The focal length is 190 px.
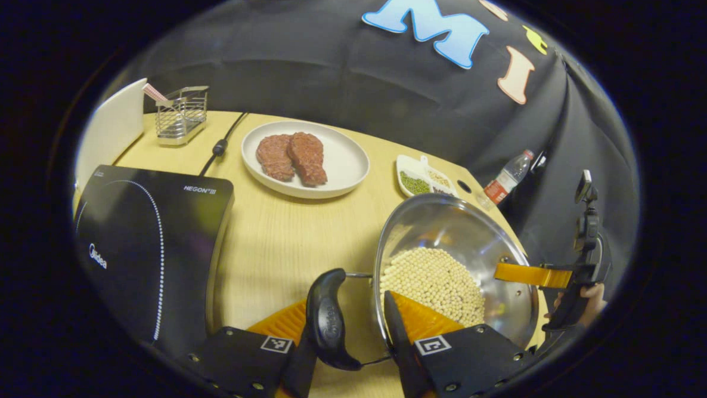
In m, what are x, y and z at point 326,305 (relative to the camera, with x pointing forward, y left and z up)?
(0.089, 0.015, -0.066)

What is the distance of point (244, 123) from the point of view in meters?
0.341

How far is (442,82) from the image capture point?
0.431 m

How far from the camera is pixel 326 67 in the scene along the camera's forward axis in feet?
1.207

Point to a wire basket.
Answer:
[180,110]

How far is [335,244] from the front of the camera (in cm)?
20.9

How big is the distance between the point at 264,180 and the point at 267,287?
13.5cm

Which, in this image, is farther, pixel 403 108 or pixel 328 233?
pixel 403 108

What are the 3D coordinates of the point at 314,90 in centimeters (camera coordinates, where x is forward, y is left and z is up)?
(41.1, 10.1, 31.7)

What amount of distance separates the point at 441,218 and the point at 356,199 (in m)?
0.127

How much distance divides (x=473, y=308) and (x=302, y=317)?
23.1 cm

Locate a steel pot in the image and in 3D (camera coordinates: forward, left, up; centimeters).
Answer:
[452,235], at (25.3, -14.7, -6.1)

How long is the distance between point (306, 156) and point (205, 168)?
0.485 feet

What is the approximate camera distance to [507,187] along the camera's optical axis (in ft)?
1.321

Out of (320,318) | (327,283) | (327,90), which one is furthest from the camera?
(327,90)

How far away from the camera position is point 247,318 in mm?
111

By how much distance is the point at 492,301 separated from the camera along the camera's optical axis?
0.186m

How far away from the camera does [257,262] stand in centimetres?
15.7

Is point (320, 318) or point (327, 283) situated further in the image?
point (327, 283)

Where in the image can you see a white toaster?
[109,127]

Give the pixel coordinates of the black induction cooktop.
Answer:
(148, 241)
